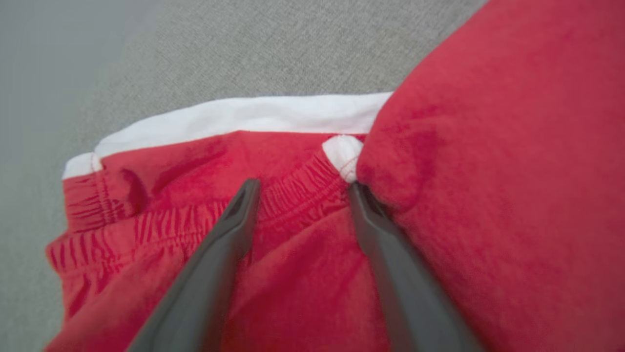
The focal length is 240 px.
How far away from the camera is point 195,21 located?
0.420 ft

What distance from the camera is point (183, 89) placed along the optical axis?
0.12 m

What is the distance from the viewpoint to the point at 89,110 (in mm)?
144

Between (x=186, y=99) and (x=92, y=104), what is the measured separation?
0.08 m

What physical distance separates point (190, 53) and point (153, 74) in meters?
0.03

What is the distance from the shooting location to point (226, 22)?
12.1cm

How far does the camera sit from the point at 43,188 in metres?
0.14

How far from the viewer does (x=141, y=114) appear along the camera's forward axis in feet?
0.41

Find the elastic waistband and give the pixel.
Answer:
(302, 190)

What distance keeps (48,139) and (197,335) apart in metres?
0.19

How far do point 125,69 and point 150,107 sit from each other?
0.136 feet

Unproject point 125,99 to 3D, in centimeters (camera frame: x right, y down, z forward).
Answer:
(-10.6, -3.9, 13.3)

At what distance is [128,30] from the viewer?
0.15 meters

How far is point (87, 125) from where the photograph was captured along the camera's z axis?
0.14 m

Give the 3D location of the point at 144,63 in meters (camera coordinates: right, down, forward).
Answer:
(-0.096, -0.059, 0.135)
